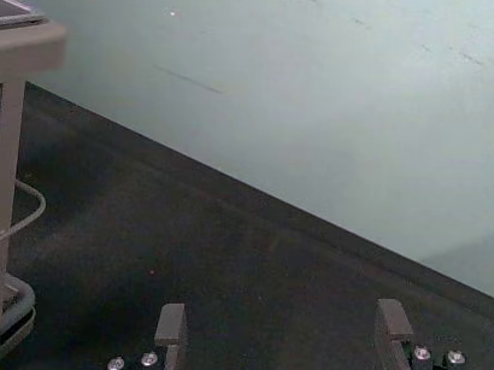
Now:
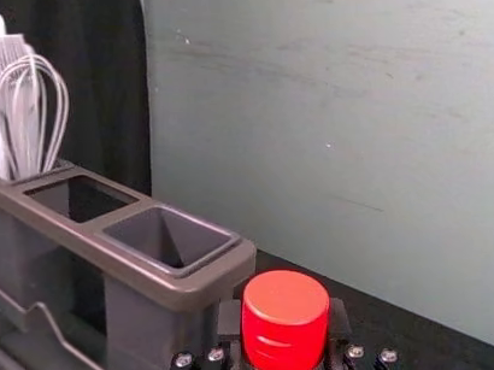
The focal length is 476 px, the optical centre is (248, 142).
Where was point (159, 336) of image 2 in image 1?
out of view
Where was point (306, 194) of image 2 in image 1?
[140, 67]
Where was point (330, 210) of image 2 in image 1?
[165, 87]
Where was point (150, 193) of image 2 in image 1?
out of view
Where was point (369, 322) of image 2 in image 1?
[198, 188]
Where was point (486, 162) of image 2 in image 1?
[329, 52]
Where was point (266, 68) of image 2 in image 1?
out of view
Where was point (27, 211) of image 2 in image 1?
out of view
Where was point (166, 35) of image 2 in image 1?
out of view
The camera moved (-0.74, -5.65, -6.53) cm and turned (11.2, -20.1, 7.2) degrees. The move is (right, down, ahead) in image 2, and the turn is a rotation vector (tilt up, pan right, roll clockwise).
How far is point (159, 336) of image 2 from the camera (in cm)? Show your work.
Match in image 1: out of view, so can't triangulate
Estimated depth: about 24.3 cm
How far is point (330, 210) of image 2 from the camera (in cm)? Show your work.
Match in image 1: (165, 87)
Lens distortion: small
Corrected for the turn = (165, 87) rotated by (-11.2, 20.1, -7.2) degrees = (333, 181)
Shift in y = 181 - 210 = -29 px
Pixels from centre = 181 - 142 = 39 px
Depth = (focal length * move down - pixels from centre * move ahead) / shift = (476 * (-5.65) - 39 * (-6.53)) / (-29) = (-2689.4 - (-254.67)) / (-29) = -2434.73 / (-29) = 84.0 cm
